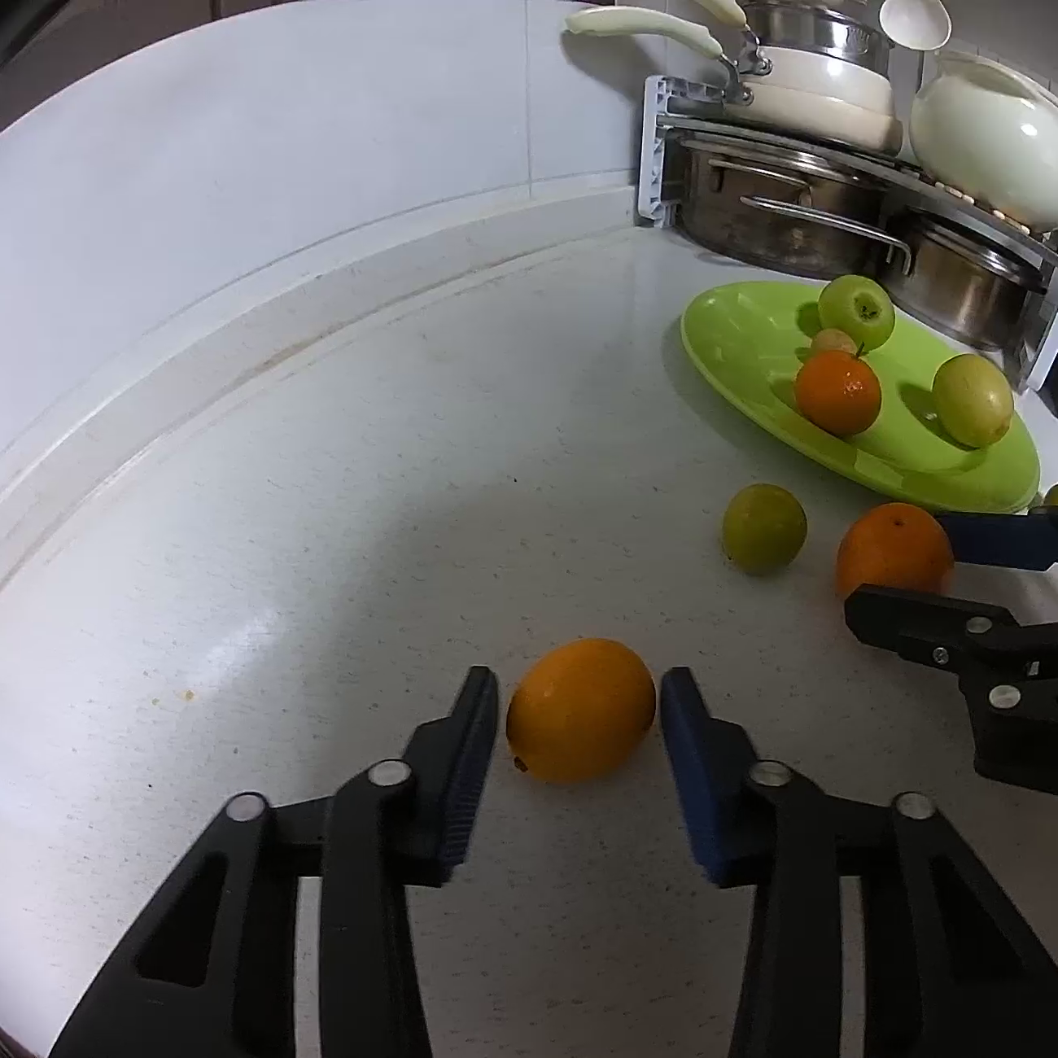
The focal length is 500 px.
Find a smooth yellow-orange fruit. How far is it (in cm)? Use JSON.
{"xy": [582, 710], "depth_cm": 10.3}
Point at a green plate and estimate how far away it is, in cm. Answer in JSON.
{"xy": [745, 332], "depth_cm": 25.6}
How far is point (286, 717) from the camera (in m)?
0.126
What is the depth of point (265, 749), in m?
0.118
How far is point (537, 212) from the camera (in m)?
0.341
